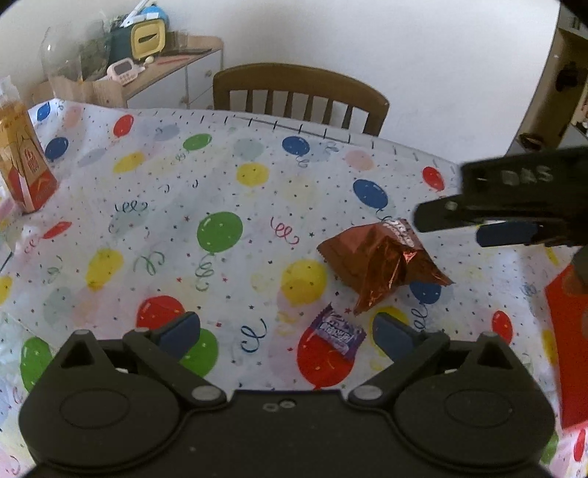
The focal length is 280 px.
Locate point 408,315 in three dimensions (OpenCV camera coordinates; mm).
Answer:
(103, 56, 217)

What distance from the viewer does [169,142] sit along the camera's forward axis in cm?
34.4

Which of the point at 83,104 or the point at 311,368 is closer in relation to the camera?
the point at 311,368

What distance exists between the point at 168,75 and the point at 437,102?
0.947 meters

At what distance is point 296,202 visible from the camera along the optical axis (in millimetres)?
289

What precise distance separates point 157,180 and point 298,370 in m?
0.258

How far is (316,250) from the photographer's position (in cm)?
25.1

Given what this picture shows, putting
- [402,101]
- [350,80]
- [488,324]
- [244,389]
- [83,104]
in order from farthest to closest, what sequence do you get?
[402,101], [350,80], [83,104], [488,324], [244,389]

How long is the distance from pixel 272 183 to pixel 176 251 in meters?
0.135

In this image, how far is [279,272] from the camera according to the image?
23.2 centimetres

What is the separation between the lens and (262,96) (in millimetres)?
657

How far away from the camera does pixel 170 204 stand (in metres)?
0.266

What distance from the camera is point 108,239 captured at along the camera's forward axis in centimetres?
22.9

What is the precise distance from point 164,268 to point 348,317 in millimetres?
159

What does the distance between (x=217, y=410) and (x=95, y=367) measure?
0.132 ft

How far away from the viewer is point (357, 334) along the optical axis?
19.6 cm

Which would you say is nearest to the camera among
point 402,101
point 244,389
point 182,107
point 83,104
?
point 244,389

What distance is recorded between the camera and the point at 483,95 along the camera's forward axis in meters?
0.754

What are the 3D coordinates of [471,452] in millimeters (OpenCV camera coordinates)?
(35, 39, 33)

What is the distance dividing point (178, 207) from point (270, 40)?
88.3 centimetres

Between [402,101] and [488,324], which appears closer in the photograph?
[488,324]

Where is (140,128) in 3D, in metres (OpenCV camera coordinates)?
(-0.239, -0.197, 0.363)

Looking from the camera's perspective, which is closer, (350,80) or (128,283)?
(128,283)
